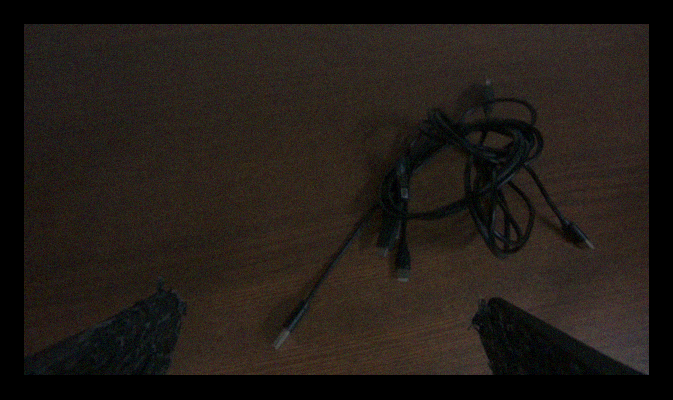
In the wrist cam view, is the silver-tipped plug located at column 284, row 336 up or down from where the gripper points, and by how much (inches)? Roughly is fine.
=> Just 4 inches down.
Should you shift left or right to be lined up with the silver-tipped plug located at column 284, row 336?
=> Left, that's it.
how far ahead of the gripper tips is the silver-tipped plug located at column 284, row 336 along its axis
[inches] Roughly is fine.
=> Around 3 inches forward.
